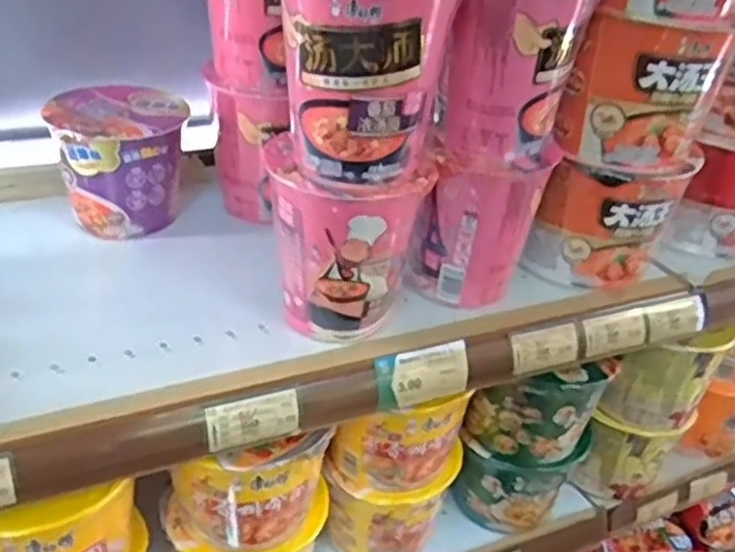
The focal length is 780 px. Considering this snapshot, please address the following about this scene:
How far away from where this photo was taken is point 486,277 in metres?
0.565

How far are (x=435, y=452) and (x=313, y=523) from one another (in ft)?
0.370

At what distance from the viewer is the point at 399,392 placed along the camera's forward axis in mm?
526

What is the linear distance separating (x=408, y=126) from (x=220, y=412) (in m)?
0.205

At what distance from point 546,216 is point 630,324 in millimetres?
109

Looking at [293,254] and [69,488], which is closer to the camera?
[69,488]

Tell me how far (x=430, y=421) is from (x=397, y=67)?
0.288 meters

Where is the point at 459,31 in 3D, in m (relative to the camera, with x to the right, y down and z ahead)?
(0.057, -0.151, 0.482)

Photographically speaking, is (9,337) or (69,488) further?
(9,337)

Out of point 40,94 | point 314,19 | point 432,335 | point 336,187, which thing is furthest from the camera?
point 40,94

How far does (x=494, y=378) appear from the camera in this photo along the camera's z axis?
22.08 inches

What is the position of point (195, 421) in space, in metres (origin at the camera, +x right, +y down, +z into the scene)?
(-0.102, 0.086, 0.463)

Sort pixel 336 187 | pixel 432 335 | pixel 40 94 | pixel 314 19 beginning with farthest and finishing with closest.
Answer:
1. pixel 40 94
2. pixel 432 335
3. pixel 336 187
4. pixel 314 19

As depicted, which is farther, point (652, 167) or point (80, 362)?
point (652, 167)

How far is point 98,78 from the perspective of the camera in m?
0.633

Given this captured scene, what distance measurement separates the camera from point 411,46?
1.385ft

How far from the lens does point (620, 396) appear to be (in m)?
0.736

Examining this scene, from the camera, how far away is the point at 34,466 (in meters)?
0.429

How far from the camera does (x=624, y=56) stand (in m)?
0.519

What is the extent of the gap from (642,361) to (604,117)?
254mm

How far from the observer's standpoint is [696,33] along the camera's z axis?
50.9cm

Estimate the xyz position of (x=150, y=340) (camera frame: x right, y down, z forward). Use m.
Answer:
(-0.144, 0.043, 0.518)

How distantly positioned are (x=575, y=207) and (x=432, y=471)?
245 millimetres
